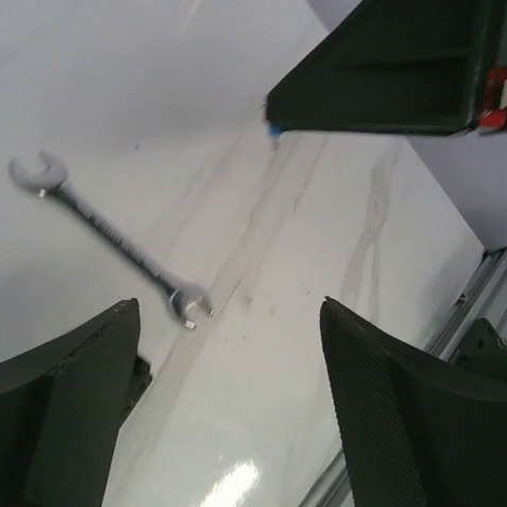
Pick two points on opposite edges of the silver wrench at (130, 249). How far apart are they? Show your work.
Actual size ≈ 15.8 cm
Endpoints: (39, 173), (209, 315)
Apparent size = √((209 - 39)² + (315 - 173)²) = 222 px
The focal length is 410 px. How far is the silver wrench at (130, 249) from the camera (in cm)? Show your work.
Distance from the camera = focal length · actual size / apparent size = 410 · 15.8 / 222 = 29.2 cm
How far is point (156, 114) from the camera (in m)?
0.37
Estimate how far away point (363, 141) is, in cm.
53.5
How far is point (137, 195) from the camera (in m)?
0.32
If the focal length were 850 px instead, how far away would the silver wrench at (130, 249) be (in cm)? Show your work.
Distance from the camera = focal length · actual size / apparent size = 850 · 15.8 / 222 = 60.5 cm
